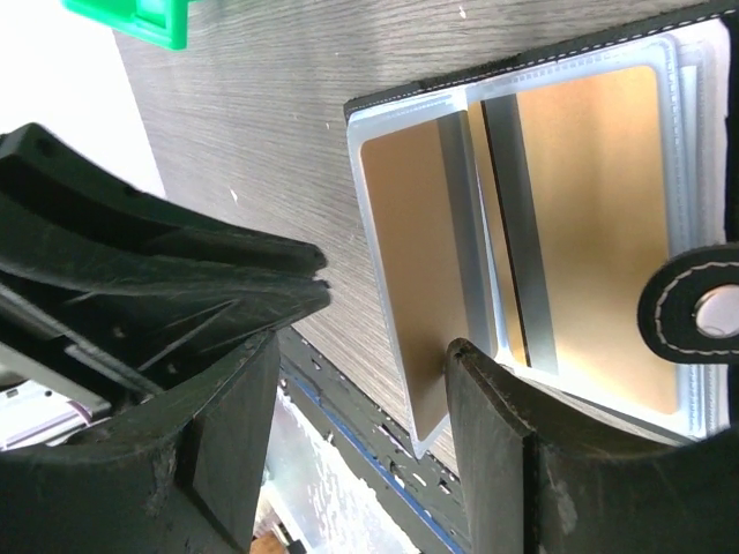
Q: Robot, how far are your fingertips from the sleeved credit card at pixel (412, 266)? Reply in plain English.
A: The gap between the jaw tips and the sleeved credit card at pixel (412, 266) is about 3.3 centimetres.
